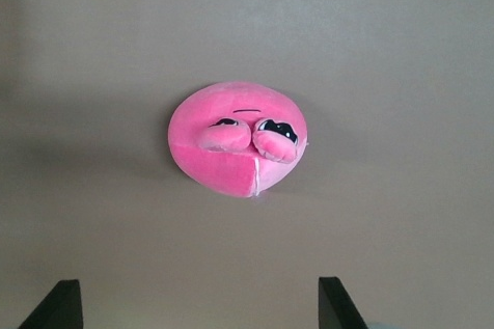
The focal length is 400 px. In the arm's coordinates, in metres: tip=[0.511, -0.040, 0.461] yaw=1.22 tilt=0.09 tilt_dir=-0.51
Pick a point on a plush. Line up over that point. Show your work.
Plush: pixel (237, 132)
Where the gripper would land: (217, 144)
Error right in the picture ≈ 0.021 m
Error up in the picture ≈ 0.012 m
Picture right, in the arm's axes = (cos(yaw), sin(yaw)) = (cos(1.22), sin(1.22)) = (0.344, 0.939)
Picture up, in the arm's axes = (-sin(yaw), cos(yaw)) = (-0.939, 0.344)
Move = error right * picture right + error up * picture up = 0.021 * (0.344, 0.939) + 0.012 * (-0.939, 0.344) = (-0.004, 0.024) m
Target = tip + move = (0.511, -0.040) + (-0.004, 0.024) = (0.507, -0.016) m
Distance to move = sqrt((-0.004)^2 + 0.024^2) = 0.024 m
Lined up already (within 0.02 m)? 0.024 >= 0.02, so no
